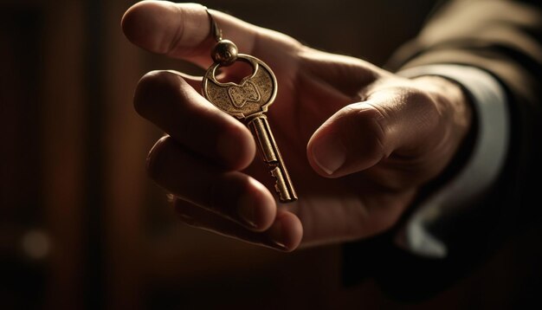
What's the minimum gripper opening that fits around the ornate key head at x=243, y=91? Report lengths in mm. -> Approx. 29 millimeters.
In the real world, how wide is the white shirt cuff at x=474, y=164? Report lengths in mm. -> Approx. 96 millimeters.
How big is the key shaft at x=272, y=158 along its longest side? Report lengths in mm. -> Approx. 36 millimeters.
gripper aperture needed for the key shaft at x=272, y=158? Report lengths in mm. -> Approx. 7 millimeters.
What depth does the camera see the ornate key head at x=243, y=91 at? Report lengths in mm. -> Approx. 336 millimeters.
